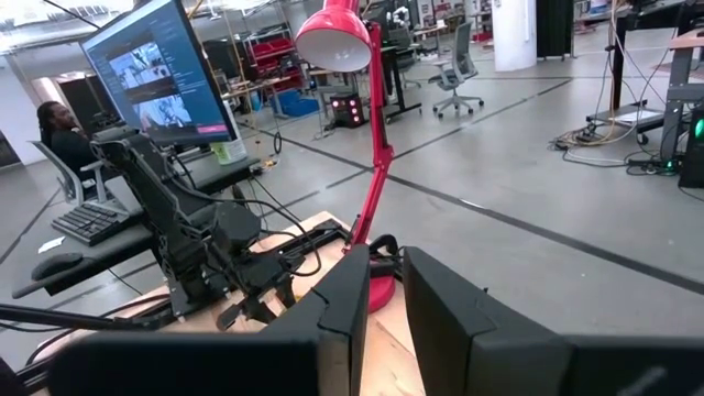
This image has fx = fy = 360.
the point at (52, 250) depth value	1.105 metres
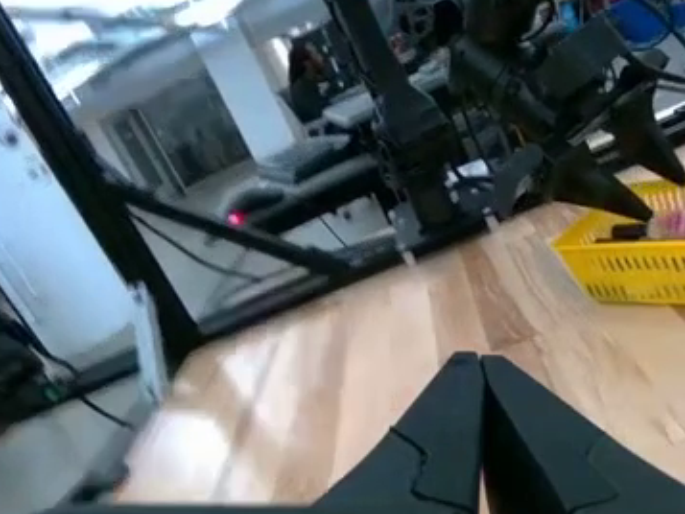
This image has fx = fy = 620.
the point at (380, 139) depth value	0.724 metres
